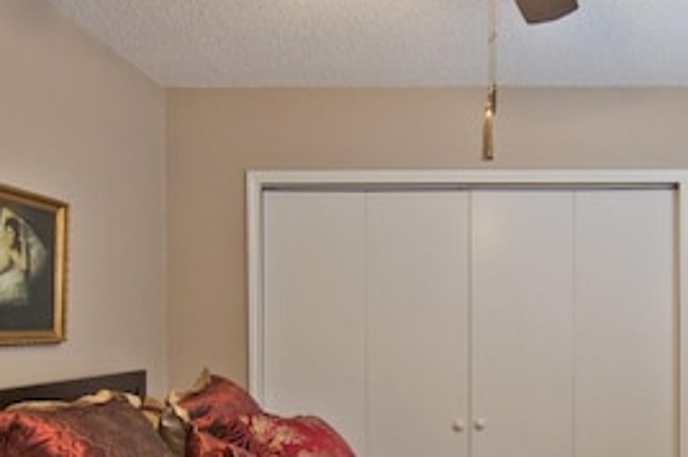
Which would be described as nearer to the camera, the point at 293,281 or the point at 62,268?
the point at 62,268

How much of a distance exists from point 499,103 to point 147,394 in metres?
1.98

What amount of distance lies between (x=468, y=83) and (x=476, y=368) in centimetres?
125

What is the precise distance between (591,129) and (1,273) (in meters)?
2.28

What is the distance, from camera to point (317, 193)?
307 cm

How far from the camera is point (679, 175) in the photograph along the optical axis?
2.70 m

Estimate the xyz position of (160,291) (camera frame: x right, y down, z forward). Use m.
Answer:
(-0.78, 0.31, 3.08)

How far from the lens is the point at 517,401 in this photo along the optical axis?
2709 millimetres

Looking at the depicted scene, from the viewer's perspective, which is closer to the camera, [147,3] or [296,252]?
[147,3]

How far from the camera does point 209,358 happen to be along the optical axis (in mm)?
3034

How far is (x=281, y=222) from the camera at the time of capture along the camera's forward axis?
3.08 meters

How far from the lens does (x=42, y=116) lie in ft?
7.92

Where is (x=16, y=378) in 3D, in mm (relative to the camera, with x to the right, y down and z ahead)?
(-966, 483, 2139)

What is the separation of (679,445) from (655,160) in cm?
127

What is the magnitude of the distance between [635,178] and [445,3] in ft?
3.80

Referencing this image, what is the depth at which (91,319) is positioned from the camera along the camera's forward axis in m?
2.57

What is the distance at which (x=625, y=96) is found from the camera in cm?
283

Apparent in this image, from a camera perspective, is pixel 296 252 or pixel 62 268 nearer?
pixel 62 268

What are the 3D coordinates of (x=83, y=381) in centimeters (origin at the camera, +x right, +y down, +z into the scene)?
(-86, 55, 237)

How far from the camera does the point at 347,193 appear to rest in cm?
304

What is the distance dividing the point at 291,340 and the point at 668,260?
174 centimetres

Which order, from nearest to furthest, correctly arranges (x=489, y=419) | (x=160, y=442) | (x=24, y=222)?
(x=160, y=442) < (x=24, y=222) < (x=489, y=419)

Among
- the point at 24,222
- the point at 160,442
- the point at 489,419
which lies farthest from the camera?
the point at 489,419
